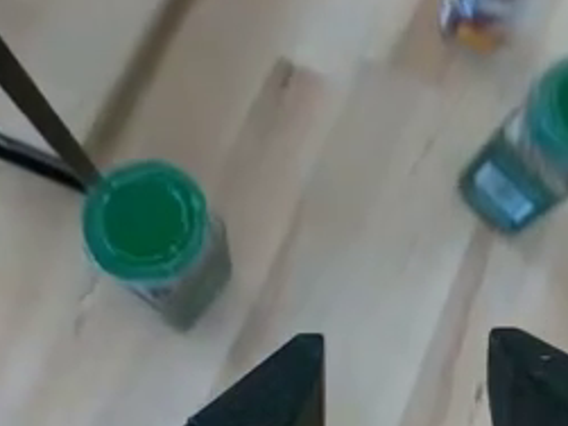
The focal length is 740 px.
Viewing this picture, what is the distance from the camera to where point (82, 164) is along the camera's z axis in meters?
0.34

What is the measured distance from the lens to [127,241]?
258 mm

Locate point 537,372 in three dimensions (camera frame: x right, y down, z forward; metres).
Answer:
(0.030, 0.019, 0.085)

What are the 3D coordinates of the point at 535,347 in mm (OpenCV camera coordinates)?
(34, 18, 95)

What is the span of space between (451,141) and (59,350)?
224 mm

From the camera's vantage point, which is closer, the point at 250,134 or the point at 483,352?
the point at 483,352

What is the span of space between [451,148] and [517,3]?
0.261 feet

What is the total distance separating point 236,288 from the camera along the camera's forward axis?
363 millimetres

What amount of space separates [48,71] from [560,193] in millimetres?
234

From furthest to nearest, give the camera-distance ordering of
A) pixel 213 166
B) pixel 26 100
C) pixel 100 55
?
pixel 213 166 → pixel 100 55 → pixel 26 100

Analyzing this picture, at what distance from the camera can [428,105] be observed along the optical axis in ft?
1.29

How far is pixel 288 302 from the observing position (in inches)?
14.25

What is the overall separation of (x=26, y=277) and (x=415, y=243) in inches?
7.57

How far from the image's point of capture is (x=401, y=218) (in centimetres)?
37.6

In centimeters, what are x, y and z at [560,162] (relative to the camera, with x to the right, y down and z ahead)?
(11.0, -2.0, 28.5)

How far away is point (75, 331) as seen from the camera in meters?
0.35

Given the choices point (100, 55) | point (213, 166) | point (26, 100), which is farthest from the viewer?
point (213, 166)

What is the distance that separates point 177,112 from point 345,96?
8.8cm

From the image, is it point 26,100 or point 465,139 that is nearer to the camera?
point 26,100

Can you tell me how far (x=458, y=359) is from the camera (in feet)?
1.17

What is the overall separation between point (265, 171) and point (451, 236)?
0.10 meters

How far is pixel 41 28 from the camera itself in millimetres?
349

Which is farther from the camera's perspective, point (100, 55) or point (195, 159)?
point (195, 159)
